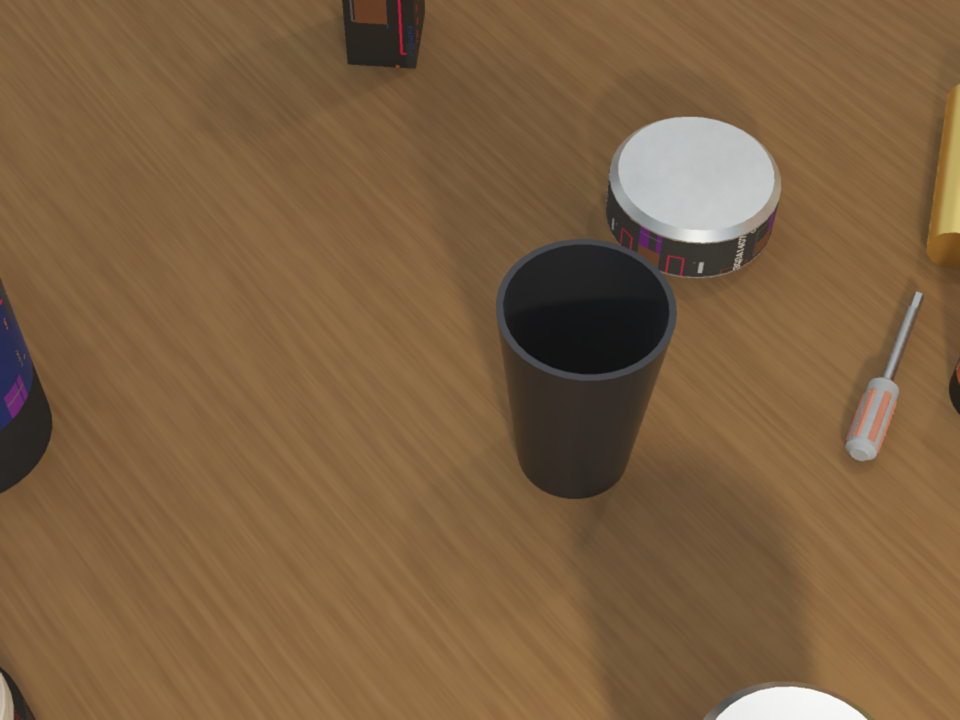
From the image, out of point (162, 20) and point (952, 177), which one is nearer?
point (952, 177)

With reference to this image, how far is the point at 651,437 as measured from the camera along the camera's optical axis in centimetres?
71.5

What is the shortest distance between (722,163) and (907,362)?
0.436ft

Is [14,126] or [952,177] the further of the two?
[14,126]

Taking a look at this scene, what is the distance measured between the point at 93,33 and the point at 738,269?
389 millimetres

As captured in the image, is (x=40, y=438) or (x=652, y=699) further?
(x=40, y=438)

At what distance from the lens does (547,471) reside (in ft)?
2.23

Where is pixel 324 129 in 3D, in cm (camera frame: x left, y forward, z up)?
(8.3, 83.2, 12.4)

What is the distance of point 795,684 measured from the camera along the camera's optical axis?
1.723 ft

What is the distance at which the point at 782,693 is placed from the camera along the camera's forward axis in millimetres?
521

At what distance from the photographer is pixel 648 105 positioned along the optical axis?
844 mm

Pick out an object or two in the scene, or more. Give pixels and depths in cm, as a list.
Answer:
- screwdriver (881, 395): 71.1 cm
- can (693, 196): 75.7 cm

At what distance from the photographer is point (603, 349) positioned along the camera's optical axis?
68.8cm

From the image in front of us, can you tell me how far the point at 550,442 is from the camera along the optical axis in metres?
0.65

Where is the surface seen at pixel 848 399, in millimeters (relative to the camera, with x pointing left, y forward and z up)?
(-173, 728, -19)

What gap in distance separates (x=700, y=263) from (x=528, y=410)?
0.522ft

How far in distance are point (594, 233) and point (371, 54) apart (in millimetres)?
170

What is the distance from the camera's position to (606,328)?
678 millimetres
